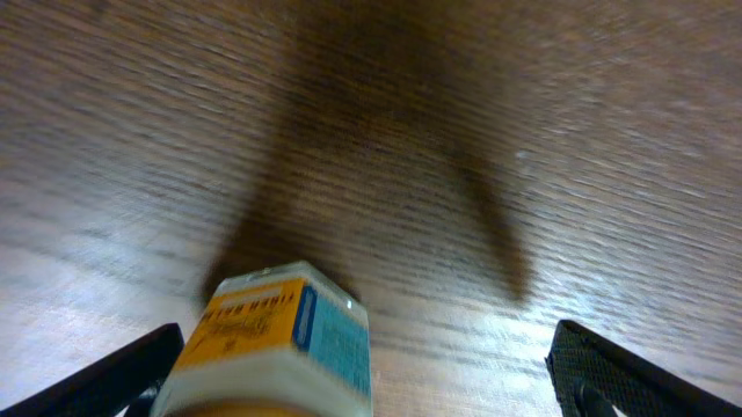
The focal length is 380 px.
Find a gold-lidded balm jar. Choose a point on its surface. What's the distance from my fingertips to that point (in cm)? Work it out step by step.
Where the fingertips would meet: pixel (368, 342), depth: about 9.5 cm
Gold-lidded balm jar: pixel (274, 353), depth: about 6.8 cm
Ahead = object depth - fingertip depth = 6.8 - 9.5 = -2.7 cm
Right of the fingertips: about -1.7 cm
Down from the fingertips: about -0.8 cm
Straight-line distance = sqrt(ahead^2 + right^2 + down^2) = sqrt((-2.7)^2 + (-1.7)^2 + (-0.8)^2) = 3.3 cm
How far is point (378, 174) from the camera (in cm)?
8.8
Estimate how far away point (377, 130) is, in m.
0.09
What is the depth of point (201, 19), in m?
0.08
